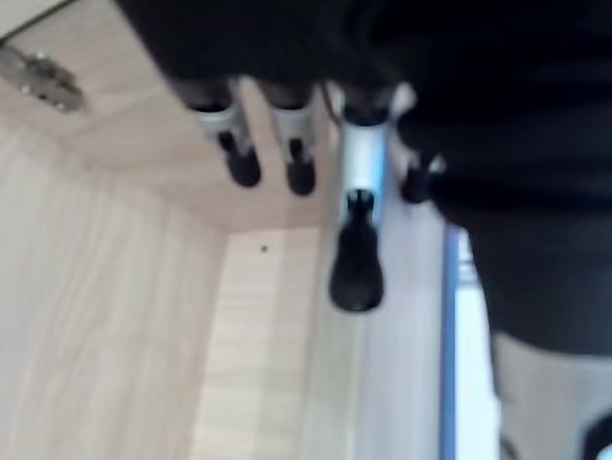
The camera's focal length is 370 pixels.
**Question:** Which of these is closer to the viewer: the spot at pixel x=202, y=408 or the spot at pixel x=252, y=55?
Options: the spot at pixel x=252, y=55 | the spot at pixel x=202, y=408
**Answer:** the spot at pixel x=252, y=55

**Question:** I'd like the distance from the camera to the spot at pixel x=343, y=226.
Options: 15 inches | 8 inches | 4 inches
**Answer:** 4 inches

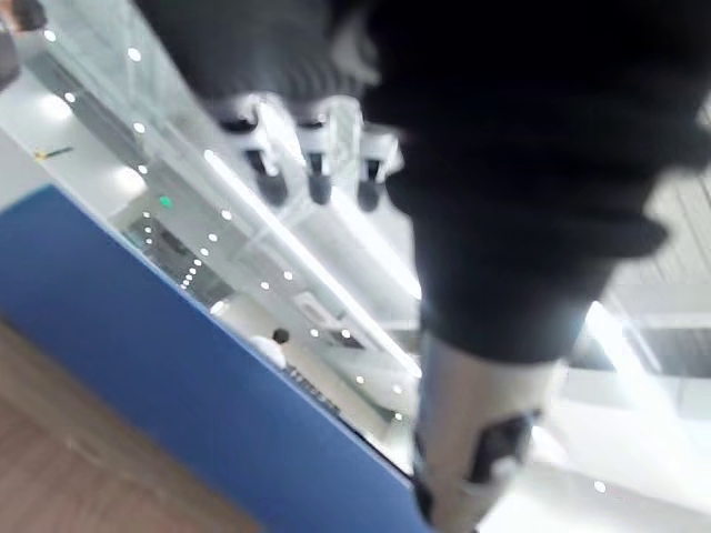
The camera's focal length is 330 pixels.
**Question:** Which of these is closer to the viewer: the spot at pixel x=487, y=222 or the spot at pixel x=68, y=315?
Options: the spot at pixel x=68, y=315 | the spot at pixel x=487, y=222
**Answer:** the spot at pixel x=487, y=222

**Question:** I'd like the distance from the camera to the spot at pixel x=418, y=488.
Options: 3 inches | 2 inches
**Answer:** 3 inches

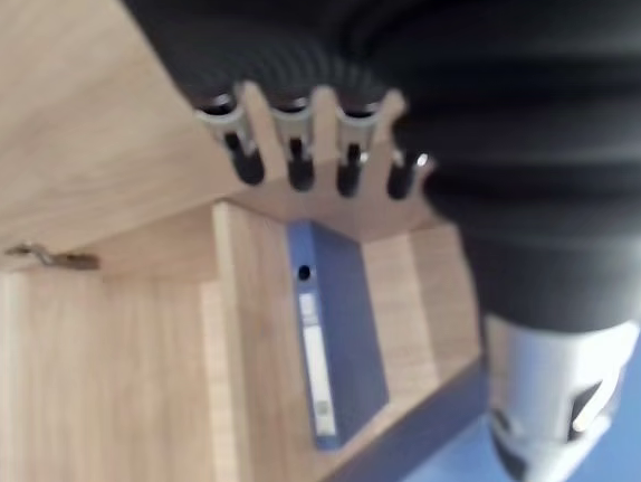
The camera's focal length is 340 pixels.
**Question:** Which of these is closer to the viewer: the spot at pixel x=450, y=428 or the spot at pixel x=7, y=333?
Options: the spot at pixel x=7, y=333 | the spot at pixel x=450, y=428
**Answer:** the spot at pixel x=450, y=428

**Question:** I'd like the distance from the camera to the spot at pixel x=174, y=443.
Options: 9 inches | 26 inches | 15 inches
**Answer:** 26 inches

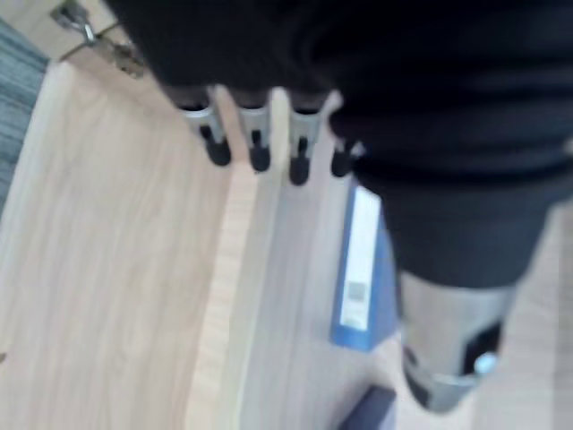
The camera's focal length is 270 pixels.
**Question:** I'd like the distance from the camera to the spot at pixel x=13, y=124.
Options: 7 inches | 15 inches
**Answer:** 15 inches

